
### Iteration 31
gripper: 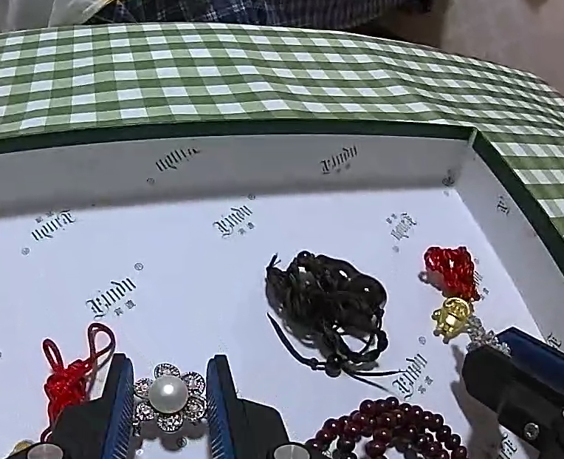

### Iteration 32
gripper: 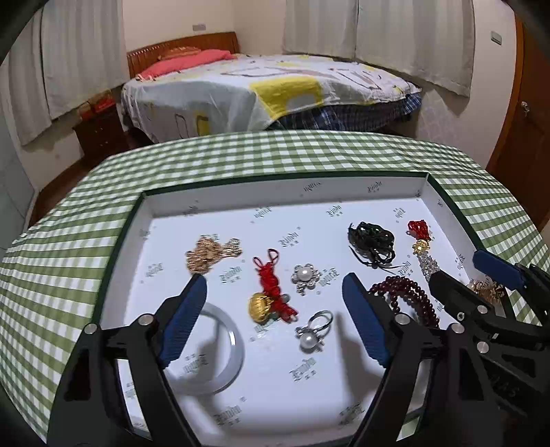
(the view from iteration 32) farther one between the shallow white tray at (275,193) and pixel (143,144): Pixel (143,144).
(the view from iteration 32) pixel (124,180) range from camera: 12 inches.
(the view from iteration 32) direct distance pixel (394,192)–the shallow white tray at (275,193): 5 inches.
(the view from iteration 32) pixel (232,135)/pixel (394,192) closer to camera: Pixel (394,192).
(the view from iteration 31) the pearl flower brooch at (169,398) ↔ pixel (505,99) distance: 16 inches.
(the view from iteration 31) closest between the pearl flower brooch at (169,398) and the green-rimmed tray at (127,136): The pearl flower brooch.
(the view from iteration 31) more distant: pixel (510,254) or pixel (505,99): Pixel (505,99).
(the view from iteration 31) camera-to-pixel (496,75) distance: 18 inches.
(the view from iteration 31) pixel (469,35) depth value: 57 inches.
